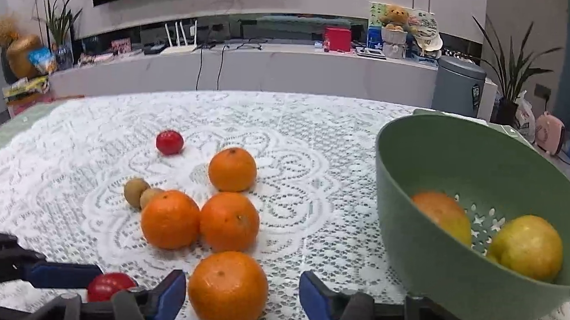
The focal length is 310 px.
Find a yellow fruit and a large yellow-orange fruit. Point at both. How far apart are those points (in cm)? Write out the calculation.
Yellow fruit: pixel (440, 208), depth: about 16.7 cm
Large yellow-orange fruit: pixel (228, 286), depth: about 16.1 cm
Difference in the image plane: about 14.0 cm
Depth difference = 16.7 - 16.1 = 0.6 cm
Straight-line distance = sqrt(difference in the image plane^2 + depth difference^2) = sqrt(14.0^2 + 0.6^2) = 14.0 cm
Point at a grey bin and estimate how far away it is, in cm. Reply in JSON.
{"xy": [461, 80], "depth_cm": 102.0}
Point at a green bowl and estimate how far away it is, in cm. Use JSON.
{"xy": [495, 175], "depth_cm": 22.0}
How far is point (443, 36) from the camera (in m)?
1.296
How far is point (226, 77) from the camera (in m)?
1.521
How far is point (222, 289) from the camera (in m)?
0.161
